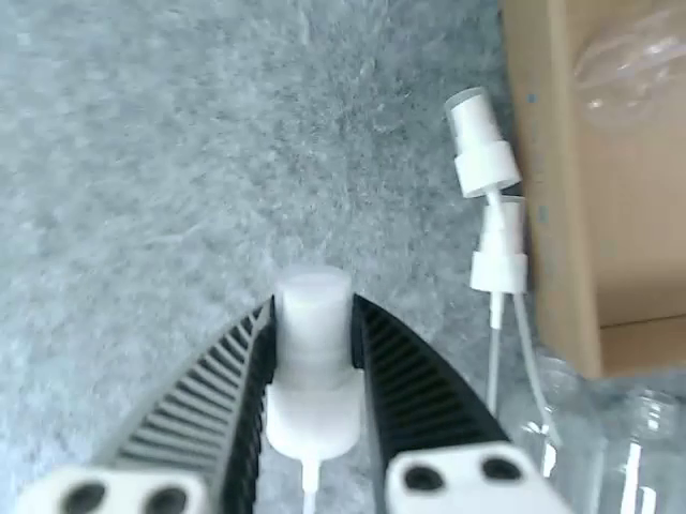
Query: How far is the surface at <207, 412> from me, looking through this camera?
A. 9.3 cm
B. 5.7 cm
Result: A
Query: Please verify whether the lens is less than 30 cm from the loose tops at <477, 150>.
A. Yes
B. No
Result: A
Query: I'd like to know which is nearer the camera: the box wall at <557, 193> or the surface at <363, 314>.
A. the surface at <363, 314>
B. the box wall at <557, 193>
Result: A
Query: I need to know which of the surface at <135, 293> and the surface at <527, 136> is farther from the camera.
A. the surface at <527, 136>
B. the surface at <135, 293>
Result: B
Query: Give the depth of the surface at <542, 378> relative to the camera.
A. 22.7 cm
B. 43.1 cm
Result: A
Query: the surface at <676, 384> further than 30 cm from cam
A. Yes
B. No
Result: B
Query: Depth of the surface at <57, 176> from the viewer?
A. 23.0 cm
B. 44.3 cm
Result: A
